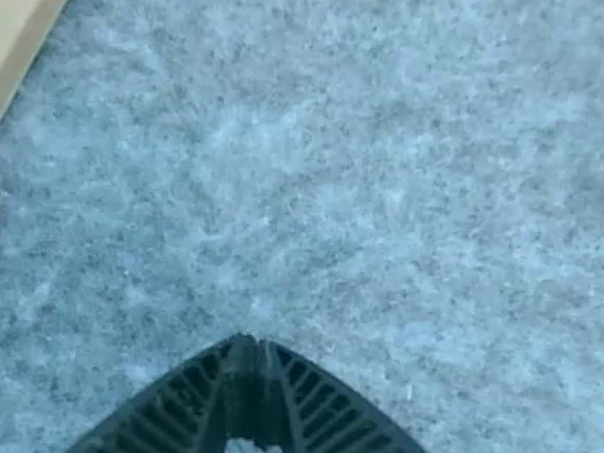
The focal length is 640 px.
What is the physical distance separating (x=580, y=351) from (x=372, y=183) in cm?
5.5

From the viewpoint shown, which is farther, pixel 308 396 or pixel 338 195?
pixel 338 195

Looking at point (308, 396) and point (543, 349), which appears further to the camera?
point (543, 349)

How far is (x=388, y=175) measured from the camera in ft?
0.462

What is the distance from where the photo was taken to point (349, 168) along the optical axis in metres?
0.142

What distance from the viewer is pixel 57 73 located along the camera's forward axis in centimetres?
15.1

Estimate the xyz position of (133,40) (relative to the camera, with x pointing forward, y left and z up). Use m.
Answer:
(0.151, 0.040, 0.044)

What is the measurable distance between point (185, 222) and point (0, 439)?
0.199 ft

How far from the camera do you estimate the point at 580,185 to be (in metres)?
0.138

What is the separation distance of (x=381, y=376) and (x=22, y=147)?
0.096 meters

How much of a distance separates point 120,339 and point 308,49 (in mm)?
77

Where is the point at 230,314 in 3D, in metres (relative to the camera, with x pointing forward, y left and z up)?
(0.138, 0.015, -0.019)

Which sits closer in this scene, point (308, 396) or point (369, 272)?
point (308, 396)

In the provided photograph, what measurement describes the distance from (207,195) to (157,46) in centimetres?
3.8

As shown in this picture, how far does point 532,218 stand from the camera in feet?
0.451

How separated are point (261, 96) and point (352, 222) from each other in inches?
1.41

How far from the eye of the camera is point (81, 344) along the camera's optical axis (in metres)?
0.139

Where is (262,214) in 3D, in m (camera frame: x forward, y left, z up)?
(0.141, 0.009, 0.003)

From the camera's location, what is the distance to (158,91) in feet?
0.486

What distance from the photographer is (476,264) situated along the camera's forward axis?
0.448 feet

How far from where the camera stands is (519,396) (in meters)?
0.132
